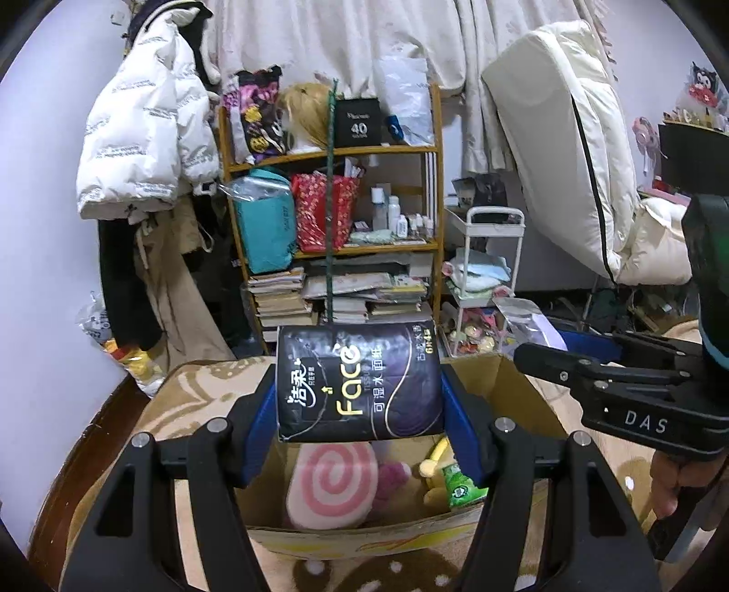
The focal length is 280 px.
What depth would a depth sensor at the camera report for point [169, 283]? -> approx. 79.9cm
Work out how far the open cardboard box at pixel [346, 533] is from the dark tissue pack at pixel [360, 380]. -> approx. 11.1cm
Camera-wise, the open cardboard box at pixel [346, 533] or the dark tissue pack at pixel [360, 380], which is closer? -> the dark tissue pack
Tell me the distance between point [519, 332] and point [169, 283]. -> approx. 99.4cm
farther from camera: point [543, 166] than the pink swirl cushion at pixel [333, 487]? Return a boolean. -> true
